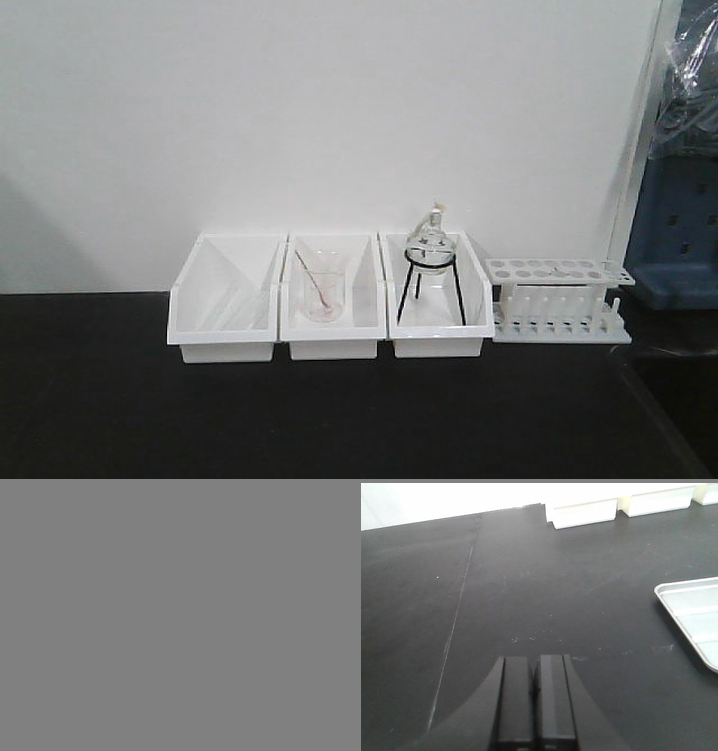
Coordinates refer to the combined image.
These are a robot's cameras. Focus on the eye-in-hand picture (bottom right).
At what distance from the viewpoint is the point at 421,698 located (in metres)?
0.278

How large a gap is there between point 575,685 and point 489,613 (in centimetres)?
29.6

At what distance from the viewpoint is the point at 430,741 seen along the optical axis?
64 millimetres

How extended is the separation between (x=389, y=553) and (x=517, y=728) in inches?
24.78

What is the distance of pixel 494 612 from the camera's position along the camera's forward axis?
37.9cm

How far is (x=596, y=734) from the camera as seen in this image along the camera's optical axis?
0.071m

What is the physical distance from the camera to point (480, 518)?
713 mm

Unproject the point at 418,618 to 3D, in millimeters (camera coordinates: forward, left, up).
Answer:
(391, 165, -19)

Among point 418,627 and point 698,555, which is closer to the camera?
point 418,627

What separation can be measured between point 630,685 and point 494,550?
1.250ft

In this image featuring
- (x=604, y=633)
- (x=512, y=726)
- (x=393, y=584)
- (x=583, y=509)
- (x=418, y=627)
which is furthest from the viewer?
(x=583, y=509)

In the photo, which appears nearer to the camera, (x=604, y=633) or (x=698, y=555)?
(x=604, y=633)

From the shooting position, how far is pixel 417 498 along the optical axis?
723 millimetres

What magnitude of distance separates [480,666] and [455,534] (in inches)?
17.03

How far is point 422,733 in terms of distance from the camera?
25.1 cm

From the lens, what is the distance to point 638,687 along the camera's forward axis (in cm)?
25.6

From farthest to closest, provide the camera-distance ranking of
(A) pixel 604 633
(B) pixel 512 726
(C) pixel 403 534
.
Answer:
(C) pixel 403 534 > (A) pixel 604 633 > (B) pixel 512 726

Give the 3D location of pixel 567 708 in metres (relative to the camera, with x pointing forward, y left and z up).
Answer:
(0.084, -0.010, -0.031)

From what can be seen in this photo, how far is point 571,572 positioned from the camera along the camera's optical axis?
437 mm

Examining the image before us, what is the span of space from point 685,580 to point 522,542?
30.6 centimetres

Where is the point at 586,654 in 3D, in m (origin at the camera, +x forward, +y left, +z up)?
(0.295, -0.055, -0.053)

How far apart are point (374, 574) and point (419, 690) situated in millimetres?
338
